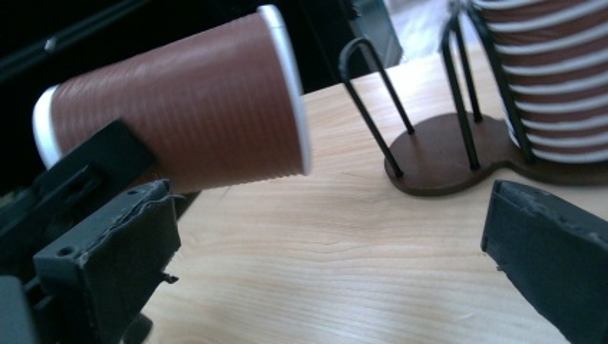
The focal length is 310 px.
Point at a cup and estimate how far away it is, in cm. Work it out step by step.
Pixel: (187, 113)
Edges: (35, 134), (300, 87)
Size in the image = √((300 − 35)² + (134 − 87)²) = 269 px
Real size ≈ 11.2 cm
Depth = focal length × real size ÷ size in the image = 310 × 11.2 ÷ 269 = 12.9 cm
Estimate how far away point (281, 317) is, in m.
0.257
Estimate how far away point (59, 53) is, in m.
0.936
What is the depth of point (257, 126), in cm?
13.1
